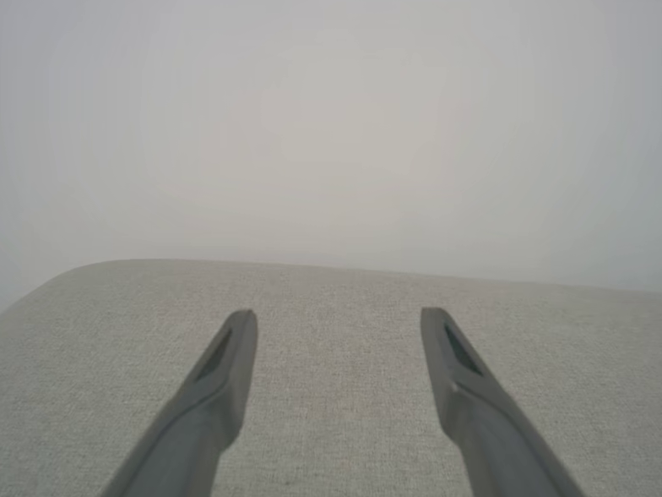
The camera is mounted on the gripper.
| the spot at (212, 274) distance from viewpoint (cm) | 49 |
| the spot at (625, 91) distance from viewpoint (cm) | 59 |
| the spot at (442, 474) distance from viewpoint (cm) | 24 |
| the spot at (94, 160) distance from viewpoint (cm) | 65 |
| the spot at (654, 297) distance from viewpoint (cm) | 47 |
